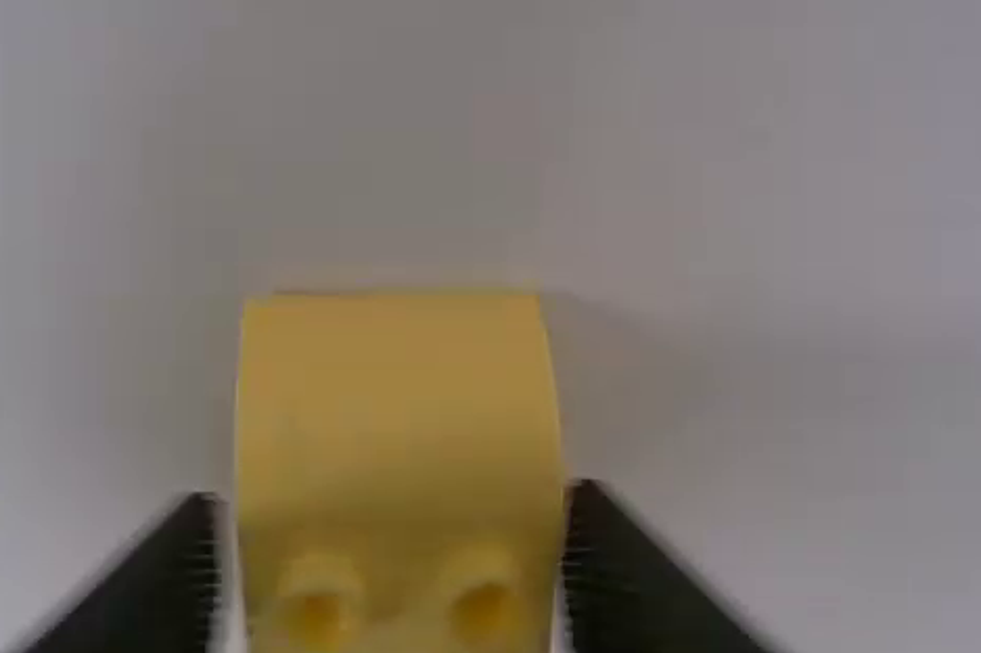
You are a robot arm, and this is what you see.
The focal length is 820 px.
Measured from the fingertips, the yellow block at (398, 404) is 25 mm away.
